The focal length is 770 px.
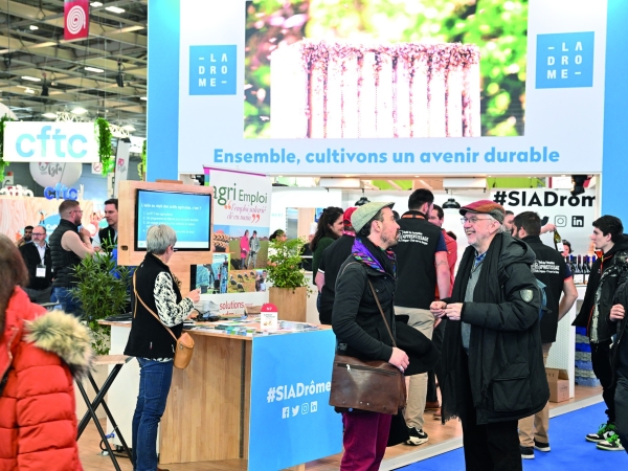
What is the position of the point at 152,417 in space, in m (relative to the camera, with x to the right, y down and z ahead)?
(-0.83, 0.93, 3.94)

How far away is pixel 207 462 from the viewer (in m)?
4.66

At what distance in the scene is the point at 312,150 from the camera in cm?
757

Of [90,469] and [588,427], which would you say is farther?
[588,427]

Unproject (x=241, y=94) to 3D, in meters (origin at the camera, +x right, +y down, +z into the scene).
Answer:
(-0.73, -1.42, 7.70)

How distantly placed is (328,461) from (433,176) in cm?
353

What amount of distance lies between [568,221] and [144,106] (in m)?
15.2

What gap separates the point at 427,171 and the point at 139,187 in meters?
3.41

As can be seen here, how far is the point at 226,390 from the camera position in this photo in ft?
15.5

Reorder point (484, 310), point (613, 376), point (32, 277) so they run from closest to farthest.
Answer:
point (484, 310)
point (613, 376)
point (32, 277)

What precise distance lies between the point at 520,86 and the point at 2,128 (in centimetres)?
776

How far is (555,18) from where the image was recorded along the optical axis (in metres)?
7.02

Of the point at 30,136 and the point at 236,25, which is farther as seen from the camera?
the point at 30,136

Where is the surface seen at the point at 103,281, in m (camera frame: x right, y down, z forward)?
(-1.47, 0.32, 5.32)

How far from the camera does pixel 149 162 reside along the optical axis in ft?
26.6

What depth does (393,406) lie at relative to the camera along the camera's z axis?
3092mm

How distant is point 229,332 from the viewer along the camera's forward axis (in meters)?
4.11

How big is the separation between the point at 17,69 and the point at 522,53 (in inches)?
568

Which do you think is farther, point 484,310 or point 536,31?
point 536,31

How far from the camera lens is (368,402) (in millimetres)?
3100

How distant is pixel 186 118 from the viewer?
25.8ft

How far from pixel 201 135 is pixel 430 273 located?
3.58 metres

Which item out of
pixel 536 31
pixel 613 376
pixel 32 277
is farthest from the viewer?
pixel 32 277
